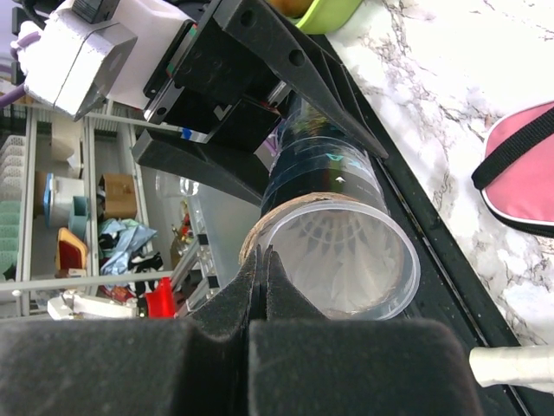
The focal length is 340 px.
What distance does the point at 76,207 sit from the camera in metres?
2.01

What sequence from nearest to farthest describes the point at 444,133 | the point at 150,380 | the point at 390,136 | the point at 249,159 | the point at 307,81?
1. the point at 150,380
2. the point at 307,81
3. the point at 249,159
4. the point at 444,133
5. the point at 390,136

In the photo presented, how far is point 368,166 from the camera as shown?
7.18 inches

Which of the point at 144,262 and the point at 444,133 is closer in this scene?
the point at 444,133

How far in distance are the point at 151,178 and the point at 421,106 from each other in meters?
2.52

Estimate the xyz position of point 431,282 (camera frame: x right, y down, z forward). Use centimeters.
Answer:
(16.7, 8.0, 37.1)

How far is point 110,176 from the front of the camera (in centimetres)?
227.1

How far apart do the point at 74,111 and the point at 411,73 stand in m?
0.37

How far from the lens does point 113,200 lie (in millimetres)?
2169

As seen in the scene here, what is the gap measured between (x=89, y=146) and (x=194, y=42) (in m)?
2.51

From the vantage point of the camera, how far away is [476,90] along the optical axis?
0.33 metres

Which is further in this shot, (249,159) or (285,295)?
(249,159)

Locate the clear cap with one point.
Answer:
(343, 256)

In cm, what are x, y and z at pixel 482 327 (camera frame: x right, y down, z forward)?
(19.8, 11.4, 32.8)

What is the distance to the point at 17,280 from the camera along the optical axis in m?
1.68

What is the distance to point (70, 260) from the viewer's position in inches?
76.07

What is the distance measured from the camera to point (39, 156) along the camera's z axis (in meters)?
2.30

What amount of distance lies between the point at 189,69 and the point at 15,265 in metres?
2.08
